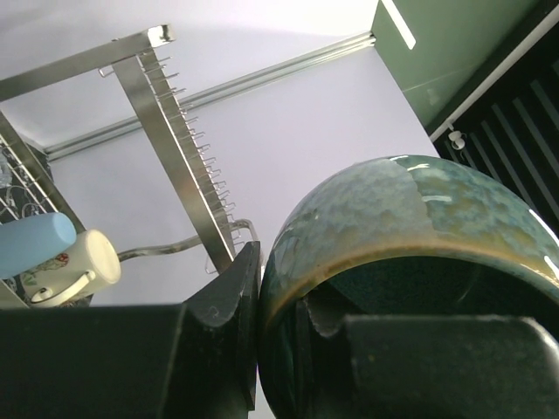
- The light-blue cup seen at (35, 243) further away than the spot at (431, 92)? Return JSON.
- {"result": false}
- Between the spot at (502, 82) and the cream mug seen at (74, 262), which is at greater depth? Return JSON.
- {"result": "spot at (502, 82)"}
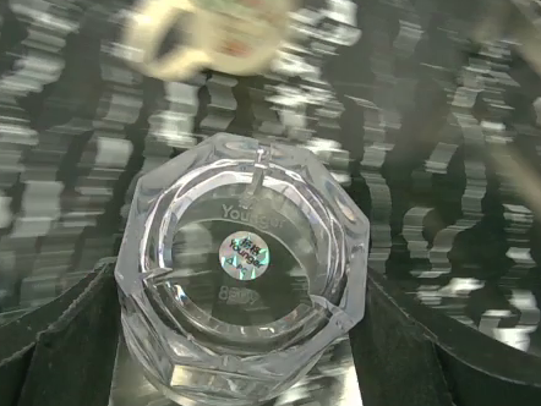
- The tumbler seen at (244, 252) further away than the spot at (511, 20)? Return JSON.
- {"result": false}
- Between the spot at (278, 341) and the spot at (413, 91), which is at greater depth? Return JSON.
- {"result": "spot at (413, 91)"}
